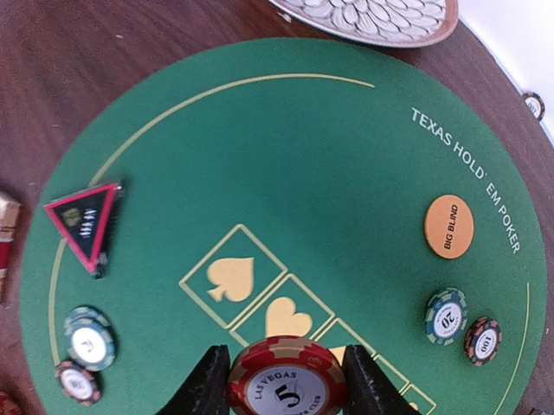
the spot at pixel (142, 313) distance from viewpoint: 17.1 cm
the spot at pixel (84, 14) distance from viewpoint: 19.1 cm
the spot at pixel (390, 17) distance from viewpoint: 21.1 cm
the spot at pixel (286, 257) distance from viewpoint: 18.6 cm
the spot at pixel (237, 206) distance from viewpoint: 18.6 cm
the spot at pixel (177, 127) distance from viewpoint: 18.7 cm
